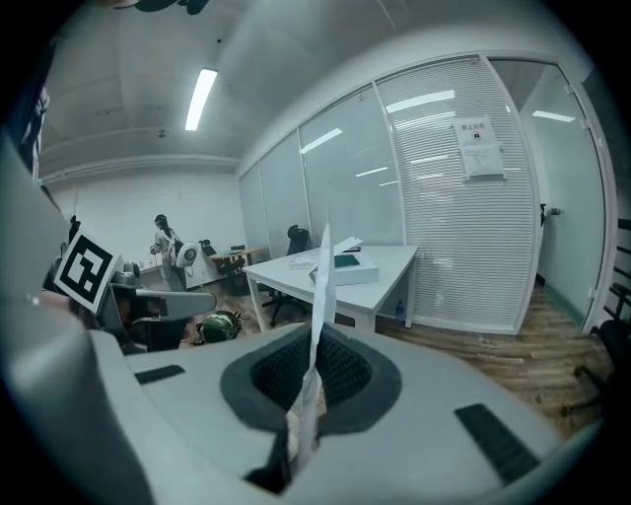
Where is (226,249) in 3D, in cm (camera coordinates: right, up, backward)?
(-197.9, 1.7, -306.2)

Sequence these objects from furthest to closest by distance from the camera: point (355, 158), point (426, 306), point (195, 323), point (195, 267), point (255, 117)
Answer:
point (195, 267) → point (255, 117) → point (195, 323) → point (355, 158) → point (426, 306)

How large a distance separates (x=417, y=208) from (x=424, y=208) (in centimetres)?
5.5

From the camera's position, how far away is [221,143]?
2.477 metres

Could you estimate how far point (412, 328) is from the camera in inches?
44.09

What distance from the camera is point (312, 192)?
68.84 inches

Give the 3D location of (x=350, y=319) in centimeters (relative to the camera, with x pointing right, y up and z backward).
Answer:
(38.0, -72.8, -145.7)

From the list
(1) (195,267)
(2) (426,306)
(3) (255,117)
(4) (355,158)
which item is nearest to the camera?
(2) (426,306)

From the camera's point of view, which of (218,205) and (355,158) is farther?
(218,205)

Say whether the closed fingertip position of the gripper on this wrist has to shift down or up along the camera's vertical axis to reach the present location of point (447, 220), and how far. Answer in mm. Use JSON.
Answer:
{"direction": "up", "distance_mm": 277}

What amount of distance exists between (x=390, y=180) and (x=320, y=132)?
3.373 feet

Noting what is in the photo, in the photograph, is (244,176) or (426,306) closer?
(426,306)

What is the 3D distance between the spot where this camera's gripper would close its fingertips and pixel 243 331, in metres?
1.683

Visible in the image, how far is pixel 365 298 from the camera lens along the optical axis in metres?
0.431

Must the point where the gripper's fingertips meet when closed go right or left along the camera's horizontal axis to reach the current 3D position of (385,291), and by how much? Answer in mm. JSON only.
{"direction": "right", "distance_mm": 237}

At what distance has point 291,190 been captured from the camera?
198.0cm

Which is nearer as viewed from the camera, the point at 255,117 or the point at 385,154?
the point at 385,154

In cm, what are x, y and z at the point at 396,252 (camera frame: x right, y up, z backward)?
(58.2, -1.5, -97.0)

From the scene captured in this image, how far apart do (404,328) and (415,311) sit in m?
0.194

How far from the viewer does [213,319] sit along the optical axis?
124.2 cm

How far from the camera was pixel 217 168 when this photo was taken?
2.846 m

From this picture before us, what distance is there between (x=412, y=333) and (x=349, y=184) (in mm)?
1517

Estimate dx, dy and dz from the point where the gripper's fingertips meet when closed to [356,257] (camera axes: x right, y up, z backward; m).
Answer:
(0.214, 0.013, -0.608)

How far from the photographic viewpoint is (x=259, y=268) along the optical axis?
3.242 feet

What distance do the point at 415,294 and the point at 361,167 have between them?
4.216 ft

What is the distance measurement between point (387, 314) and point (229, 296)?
241.9 centimetres

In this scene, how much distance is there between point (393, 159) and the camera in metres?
1.069
